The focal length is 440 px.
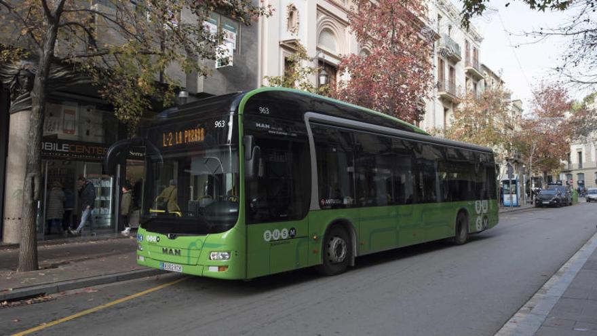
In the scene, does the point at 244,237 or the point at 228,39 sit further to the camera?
the point at 228,39

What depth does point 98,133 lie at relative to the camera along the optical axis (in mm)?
14031

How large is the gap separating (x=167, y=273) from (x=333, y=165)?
4.08 meters

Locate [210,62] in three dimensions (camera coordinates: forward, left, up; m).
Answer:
(16.09, 3.21, 3.87)

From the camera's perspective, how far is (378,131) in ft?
30.8

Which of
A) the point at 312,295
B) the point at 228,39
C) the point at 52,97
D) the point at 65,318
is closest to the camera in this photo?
the point at 65,318

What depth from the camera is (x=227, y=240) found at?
6.22 meters

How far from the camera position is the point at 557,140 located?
38.8 metres

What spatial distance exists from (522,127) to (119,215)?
34984 millimetres

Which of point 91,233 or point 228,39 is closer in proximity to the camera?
point 91,233

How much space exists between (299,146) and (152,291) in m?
3.39

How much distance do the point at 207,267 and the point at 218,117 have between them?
2.20 meters

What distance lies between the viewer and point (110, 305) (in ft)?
20.7

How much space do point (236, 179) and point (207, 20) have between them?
5.35 metres

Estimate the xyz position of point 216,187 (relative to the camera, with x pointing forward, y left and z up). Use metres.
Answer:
(6.48, 1.21, -0.28)

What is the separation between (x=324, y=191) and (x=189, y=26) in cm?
530

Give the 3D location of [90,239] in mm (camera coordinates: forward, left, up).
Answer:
(12984, 6129, -2120)

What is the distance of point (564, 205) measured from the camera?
39.7 metres

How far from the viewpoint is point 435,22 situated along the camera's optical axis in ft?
105

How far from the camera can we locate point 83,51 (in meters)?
11.6

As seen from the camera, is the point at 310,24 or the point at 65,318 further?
the point at 310,24

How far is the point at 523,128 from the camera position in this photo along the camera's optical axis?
38.2 meters

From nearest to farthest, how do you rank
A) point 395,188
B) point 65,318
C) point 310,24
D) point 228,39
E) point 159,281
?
point 65,318, point 159,281, point 395,188, point 228,39, point 310,24
